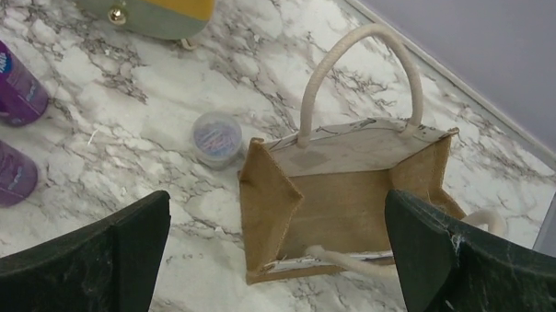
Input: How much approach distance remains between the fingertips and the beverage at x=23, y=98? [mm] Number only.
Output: 216
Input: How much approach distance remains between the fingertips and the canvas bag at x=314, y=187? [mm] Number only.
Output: 190
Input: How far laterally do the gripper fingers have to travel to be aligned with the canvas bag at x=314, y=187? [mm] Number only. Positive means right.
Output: 36
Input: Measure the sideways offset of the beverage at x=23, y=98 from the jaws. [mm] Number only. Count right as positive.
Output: -285
